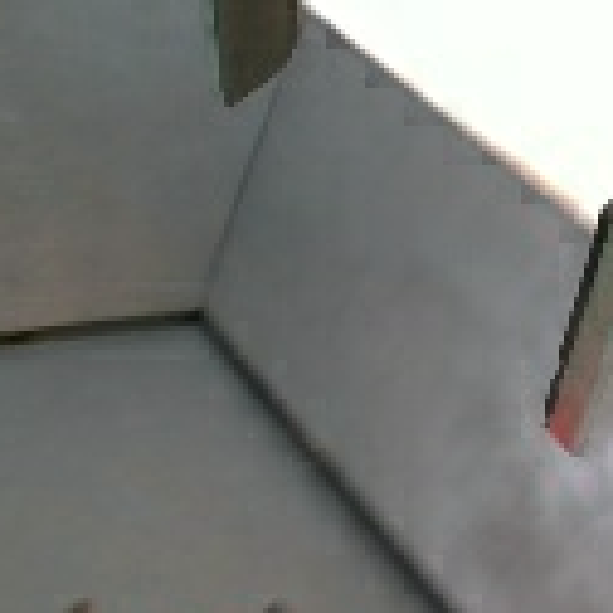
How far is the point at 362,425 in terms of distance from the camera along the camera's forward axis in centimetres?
45.8

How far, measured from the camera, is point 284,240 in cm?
53.3

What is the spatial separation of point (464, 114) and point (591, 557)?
0.33 meters

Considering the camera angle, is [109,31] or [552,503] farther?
[109,31]

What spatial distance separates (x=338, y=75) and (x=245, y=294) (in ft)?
0.52

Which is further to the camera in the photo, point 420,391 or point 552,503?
point 420,391

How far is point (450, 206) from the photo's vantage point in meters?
0.51

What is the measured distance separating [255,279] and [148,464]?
15.0cm

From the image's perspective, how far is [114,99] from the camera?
0.49 m

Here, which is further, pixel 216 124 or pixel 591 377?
pixel 216 124

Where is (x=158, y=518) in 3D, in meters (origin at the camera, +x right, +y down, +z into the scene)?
(-0.074, 0.080, 0.381)

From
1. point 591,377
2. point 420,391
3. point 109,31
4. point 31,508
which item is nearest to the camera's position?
point 591,377

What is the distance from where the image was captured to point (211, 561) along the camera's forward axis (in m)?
0.37

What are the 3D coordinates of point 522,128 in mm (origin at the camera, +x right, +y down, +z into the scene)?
(173, -106, 605)

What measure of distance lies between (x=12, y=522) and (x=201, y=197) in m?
0.24

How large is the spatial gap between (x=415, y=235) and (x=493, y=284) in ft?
0.20

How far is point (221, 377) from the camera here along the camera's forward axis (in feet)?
1.62

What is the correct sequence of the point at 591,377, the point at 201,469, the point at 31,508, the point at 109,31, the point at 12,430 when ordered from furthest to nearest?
1. the point at 109,31
2. the point at 201,469
3. the point at 12,430
4. the point at 31,508
5. the point at 591,377

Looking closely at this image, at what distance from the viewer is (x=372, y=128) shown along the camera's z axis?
21.99 inches

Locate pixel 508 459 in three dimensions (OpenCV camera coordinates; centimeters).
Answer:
(11.5, 6.6, 42.6)

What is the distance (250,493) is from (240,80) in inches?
11.51

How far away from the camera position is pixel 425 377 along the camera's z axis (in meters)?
0.46

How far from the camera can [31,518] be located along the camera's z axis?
13.72 inches
